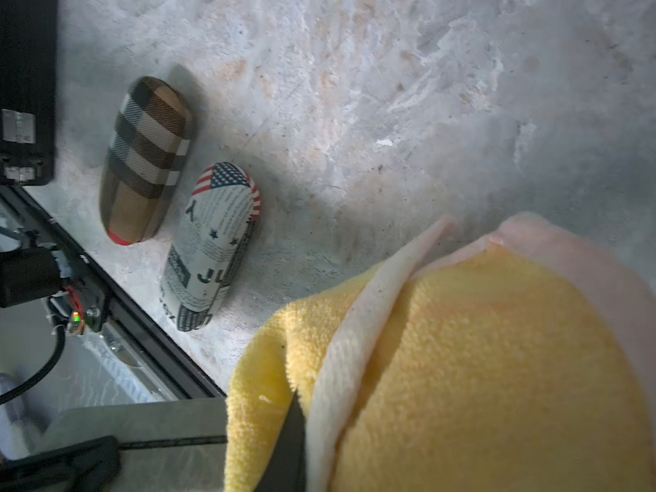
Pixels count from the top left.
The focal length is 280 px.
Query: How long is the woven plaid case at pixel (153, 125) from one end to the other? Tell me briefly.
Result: It's 0.155m long.
